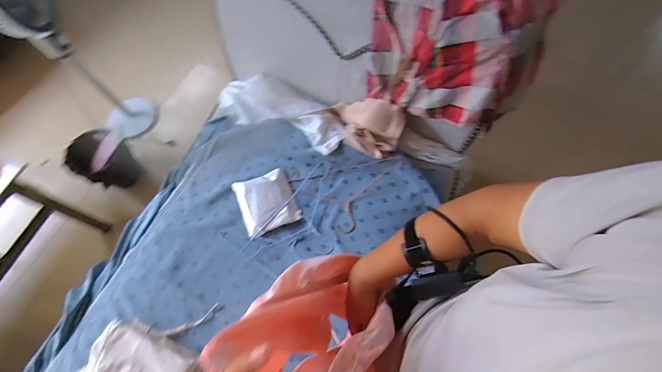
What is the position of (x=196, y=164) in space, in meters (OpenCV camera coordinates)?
(-0.471, -0.074, 1.081)

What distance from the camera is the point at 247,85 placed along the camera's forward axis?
1161 mm

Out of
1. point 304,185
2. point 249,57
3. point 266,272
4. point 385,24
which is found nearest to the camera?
point 385,24

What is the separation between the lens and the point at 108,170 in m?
1.463

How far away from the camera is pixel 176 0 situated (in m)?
1.724

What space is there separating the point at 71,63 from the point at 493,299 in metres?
1.806

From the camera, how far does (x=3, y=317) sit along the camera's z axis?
1508 mm

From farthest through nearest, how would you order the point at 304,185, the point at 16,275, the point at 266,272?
the point at 16,275, the point at 304,185, the point at 266,272

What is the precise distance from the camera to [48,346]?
87.4 cm

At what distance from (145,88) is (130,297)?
149.2 centimetres

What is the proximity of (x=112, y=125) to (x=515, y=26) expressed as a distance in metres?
1.792

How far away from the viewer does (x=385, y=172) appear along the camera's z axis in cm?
101.4

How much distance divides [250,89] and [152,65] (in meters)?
1.094

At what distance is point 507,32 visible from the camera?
0.779 m

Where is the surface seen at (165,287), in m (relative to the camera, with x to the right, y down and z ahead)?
(-0.480, 0.295, 0.895)

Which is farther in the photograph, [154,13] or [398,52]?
[154,13]

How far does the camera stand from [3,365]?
4.915 feet

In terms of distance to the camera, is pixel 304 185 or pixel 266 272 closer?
pixel 266 272

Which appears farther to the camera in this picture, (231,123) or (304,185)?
(231,123)

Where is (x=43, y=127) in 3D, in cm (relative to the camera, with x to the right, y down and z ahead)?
(-151.0, -30.7, 161.8)

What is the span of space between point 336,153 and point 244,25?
522mm

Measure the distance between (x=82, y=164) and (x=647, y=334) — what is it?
1802mm

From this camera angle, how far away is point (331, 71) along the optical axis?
1.000 meters
